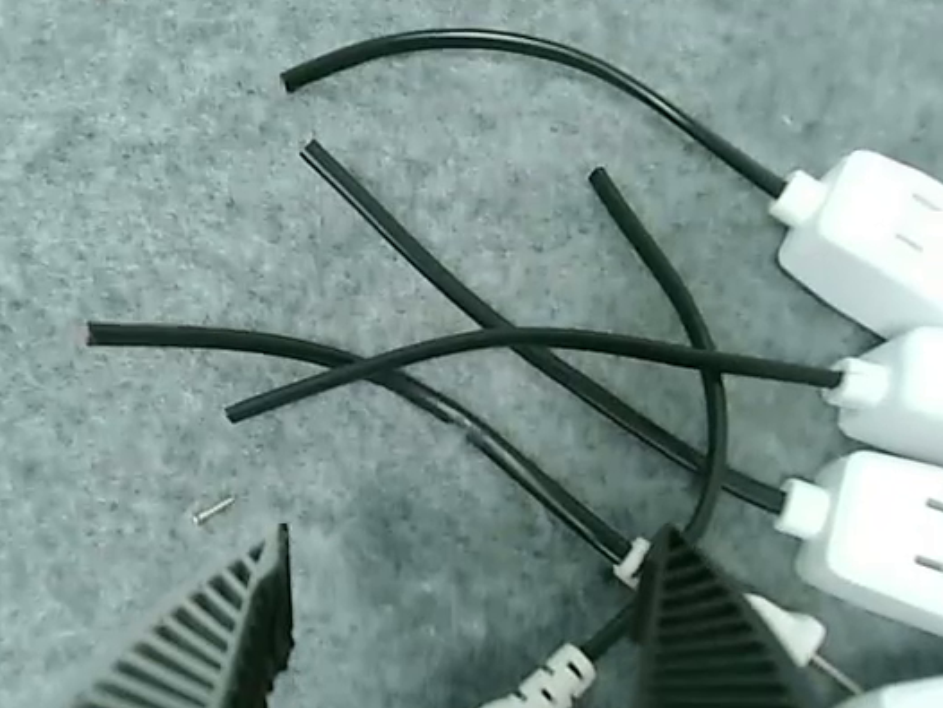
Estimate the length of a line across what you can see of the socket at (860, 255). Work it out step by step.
True size ≈ 3.3 cm
Edge pixels: (860, 151), (860, 323)
Apparent size = 323 - 151 = 172 px
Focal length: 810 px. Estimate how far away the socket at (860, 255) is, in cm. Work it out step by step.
Depth = focal length * true size / apparent size = 810 * 3.3 / 172 = 15.5 cm
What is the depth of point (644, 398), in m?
0.16
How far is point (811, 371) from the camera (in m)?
0.15
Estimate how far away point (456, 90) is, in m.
0.16
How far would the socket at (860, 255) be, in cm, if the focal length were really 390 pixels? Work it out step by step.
Depth = focal length * true size / apparent size = 390 * 3.3 / 172 = 7.5 cm
